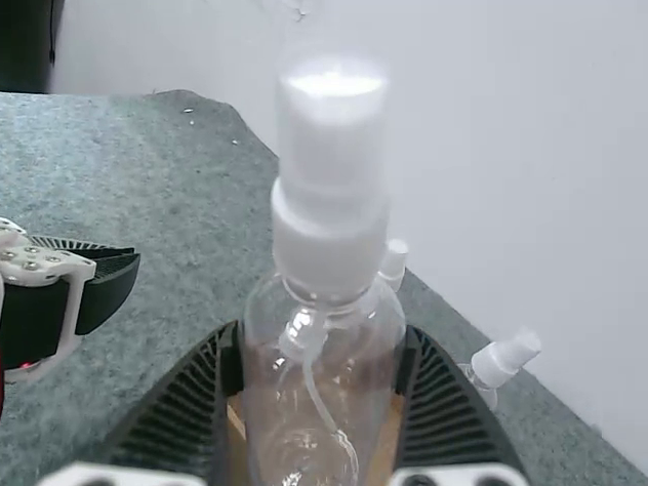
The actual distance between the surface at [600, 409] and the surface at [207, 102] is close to 0.630 m.
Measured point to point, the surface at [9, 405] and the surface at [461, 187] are 0.426 m apart.
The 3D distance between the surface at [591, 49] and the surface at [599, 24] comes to 0.021 m.
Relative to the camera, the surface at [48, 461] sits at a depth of 0.264 m.
